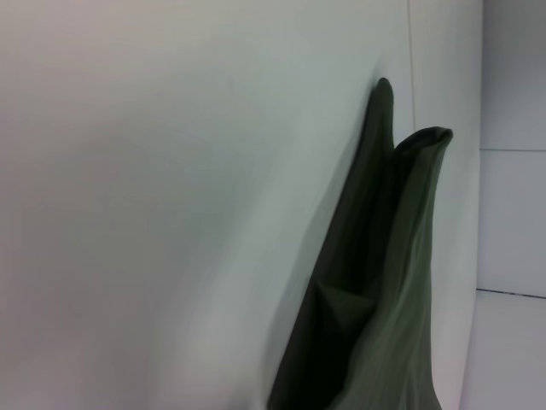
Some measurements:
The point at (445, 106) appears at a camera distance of 0.569 m.
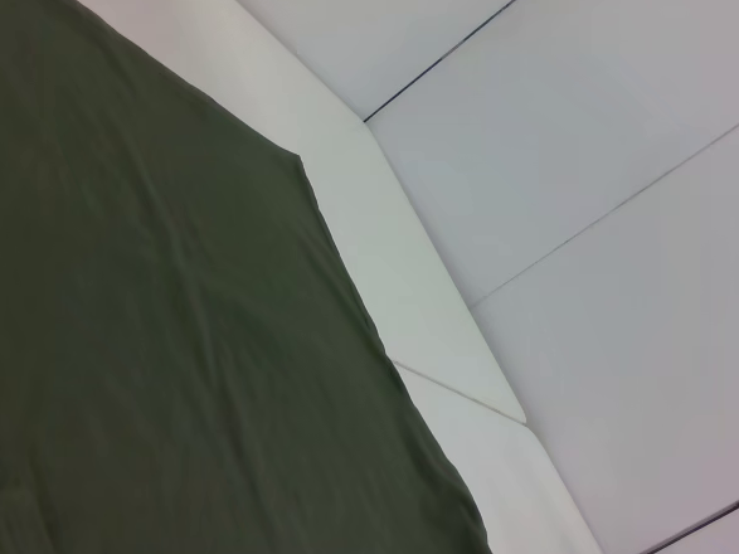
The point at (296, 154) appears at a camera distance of 0.768 m.
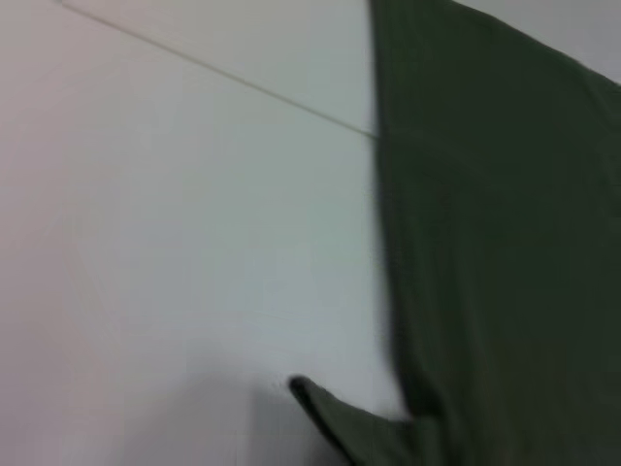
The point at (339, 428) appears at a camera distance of 0.268 m.
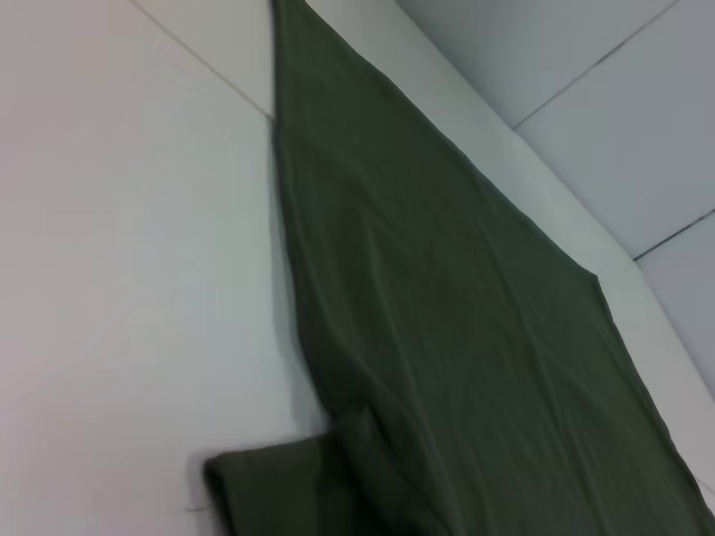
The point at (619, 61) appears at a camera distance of 0.992 m.
